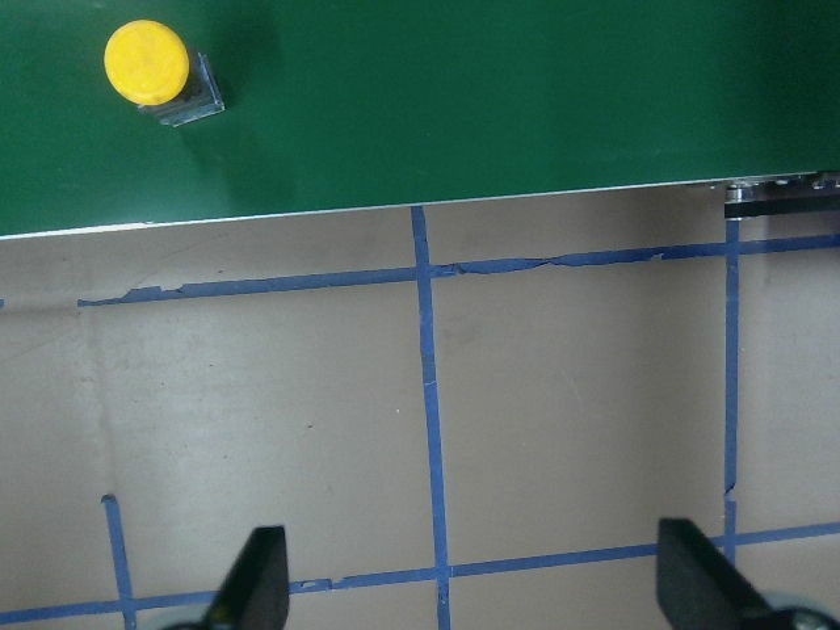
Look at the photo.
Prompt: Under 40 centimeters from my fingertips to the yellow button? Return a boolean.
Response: true

